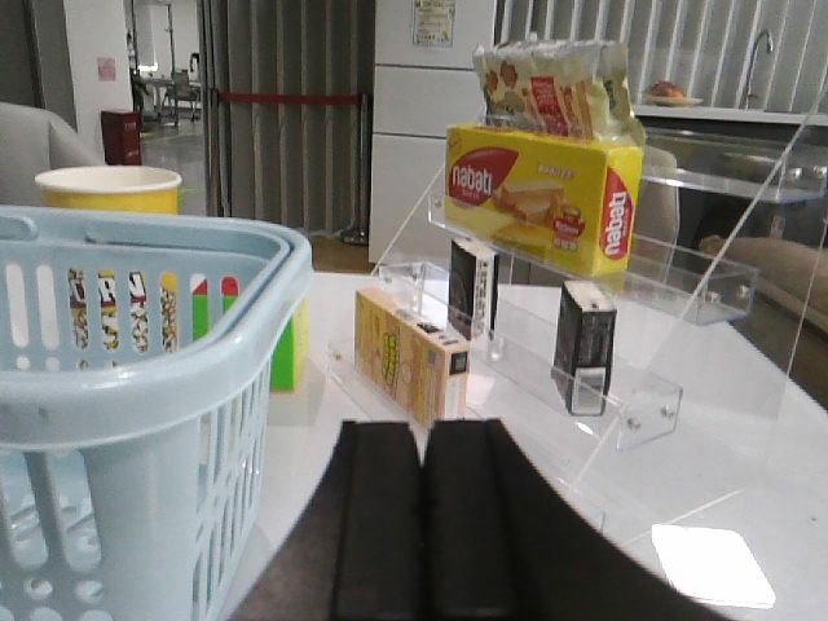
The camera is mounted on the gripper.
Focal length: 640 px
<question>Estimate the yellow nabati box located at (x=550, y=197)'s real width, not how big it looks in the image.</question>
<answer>9.3 cm.</answer>
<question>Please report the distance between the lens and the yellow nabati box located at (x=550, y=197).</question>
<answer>48.7 cm.</answer>
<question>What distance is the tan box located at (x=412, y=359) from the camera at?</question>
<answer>51.9 cm.</answer>
